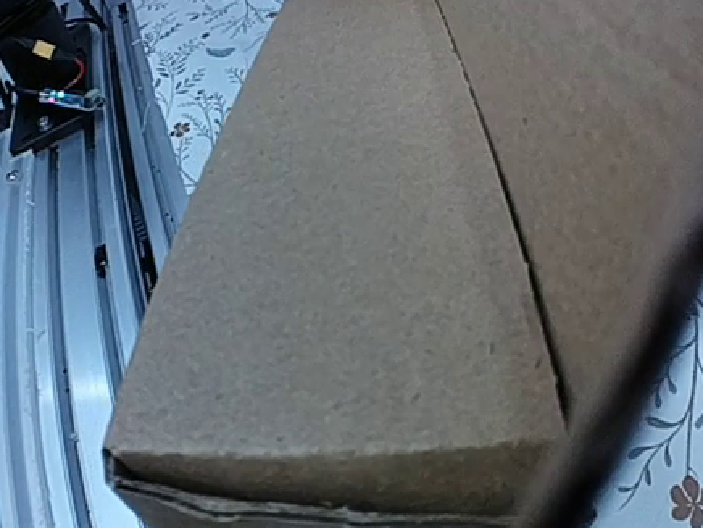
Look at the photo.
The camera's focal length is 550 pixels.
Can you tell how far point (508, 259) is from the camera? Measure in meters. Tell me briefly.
Relative to the camera, point (508, 259) sits at a depth of 0.066 meters.
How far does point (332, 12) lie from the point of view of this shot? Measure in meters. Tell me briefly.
Relative to the camera, point (332, 12) sits at a depth of 0.140 meters.
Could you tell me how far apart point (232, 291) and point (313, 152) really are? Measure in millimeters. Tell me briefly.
The distance separating point (232, 291) and point (313, 152) is roughly 31 millimeters.
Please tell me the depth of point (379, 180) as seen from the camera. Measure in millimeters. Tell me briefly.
Point (379, 180) lies at roughly 80 millimeters from the camera.
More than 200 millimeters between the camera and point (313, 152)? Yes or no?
No
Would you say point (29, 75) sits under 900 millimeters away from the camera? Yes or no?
Yes
